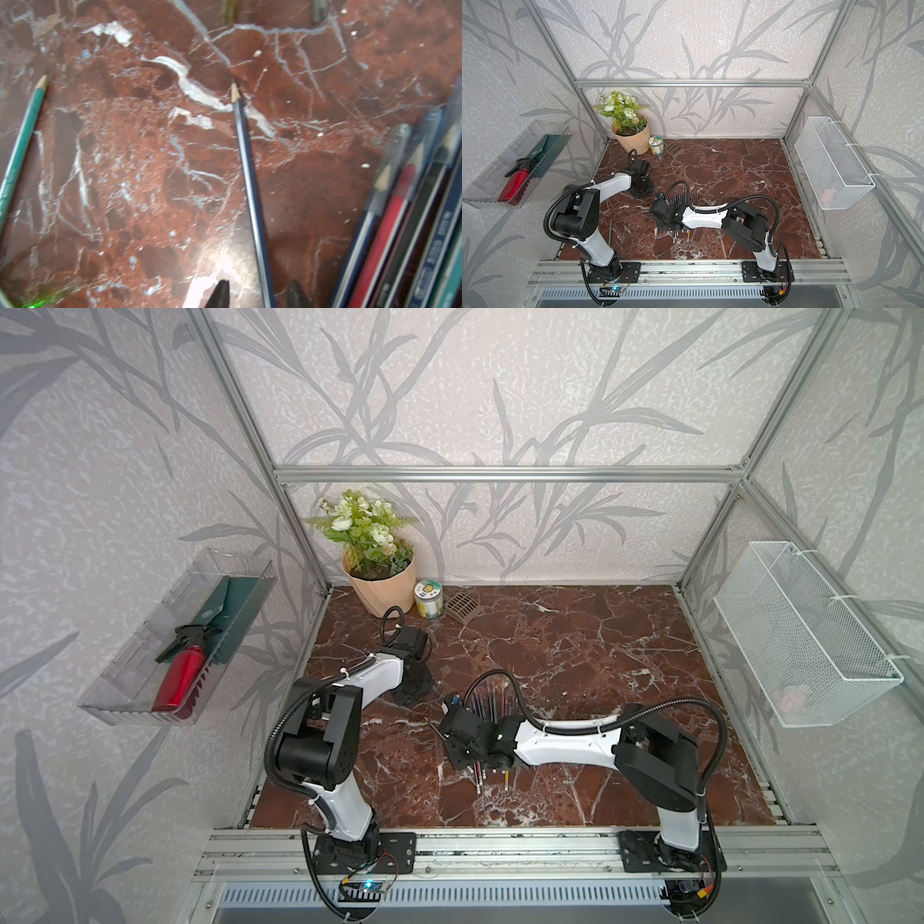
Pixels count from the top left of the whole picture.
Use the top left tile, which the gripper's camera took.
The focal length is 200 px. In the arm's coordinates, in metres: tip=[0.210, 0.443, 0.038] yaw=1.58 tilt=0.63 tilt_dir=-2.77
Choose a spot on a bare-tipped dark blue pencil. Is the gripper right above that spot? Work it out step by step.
Bare-tipped dark blue pencil: pixel (249, 180)
Spot straight below the gripper: (269, 270)
Gap right in the picture ~ -0.013 m
Gap up in the picture ~ 0.051 m
Picture right, in the arm's axes = (cos(yaw), sin(yaw)) = (cos(1.58), sin(1.58)) = (-0.009, 1.000)
Picture up, in the arm's axes = (-sin(yaw), cos(yaw)) = (-1.000, -0.009)
Move = gap right * picture right + gap up * picture up = -0.013 * (-0.009, 1.000) + 0.051 * (-1.000, -0.009) = (-0.051, -0.013) m
Target = tip + move = (0.210, 0.443) + (-0.051, -0.013) = (0.159, 0.430) m
Length of the move = sqrt((-0.051)**2 + (-0.013)**2) = 0.053 m
Lined up (within 0.02 m)? 0.053 >= 0.02, so no
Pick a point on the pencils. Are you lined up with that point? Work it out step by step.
Pencils: pixel (440, 211)
Spot straight below the gripper: (269, 270)
Gap right in the picture ~ 0.087 m
Gap up in the picture ~ 0.034 m
Picture right, in the arm's axes = (cos(yaw), sin(yaw)) = (cos(1.58), sin(1.58)) = (-0.009, 1.000)
Picture up, in the arm's axes = (-sin(yaw), cos(yaw)) = (-1.000, -0.009)
Move = gap right * picture right + gap up * picture up = 0.087 * (-0.009, 1.000) + 0.034 * (-1.000, -0.009) = (-0.035, 0.087) m
Target = tip + move = (0.210, 0.443) + (-0.035, 0.087) = (0.175, 0.530) m
Length of the move = sqrt((-0.035)**2 + 0.087**2) = 0.094 m
Lined up (within 0.02 m)? 0.094 >= 0.02, so no
